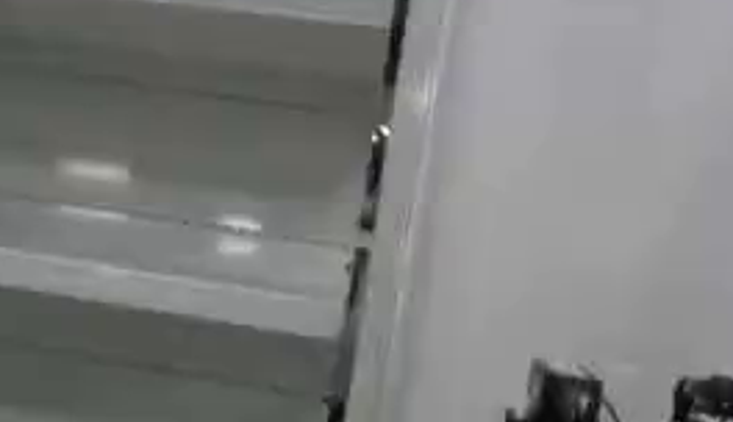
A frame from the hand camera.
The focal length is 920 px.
From the lens, point (723, 156) is about 1.52 m away.
Measured in 3D, the distance from point (723, 156) to point (717, 279) is 0.20 m.
The real-world distance between point (87, 192) and point (417, 212) is approximately 0.52 m.
The camera is separated from point (717, 279) by 1.50 m.
The depth of point (706, 173) is 1.52 m.
The vector from point (292, 317) to point (706, 173) has a length of 0.84 m.
The distance between the lens and point (292, 317) is 0.99 m.
The estimated depth of point (417, 212) from the camera is 1.49 m.
